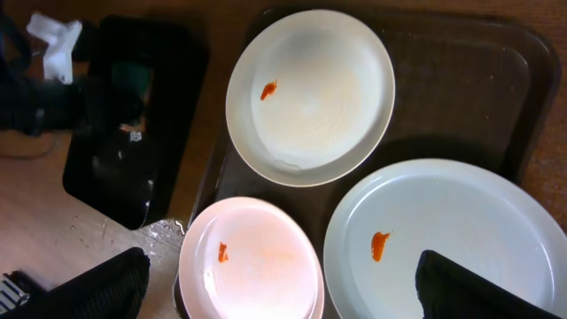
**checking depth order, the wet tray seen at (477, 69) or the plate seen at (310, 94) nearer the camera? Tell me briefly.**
Closer: the wet tray

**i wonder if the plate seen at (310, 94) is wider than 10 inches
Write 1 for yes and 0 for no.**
0

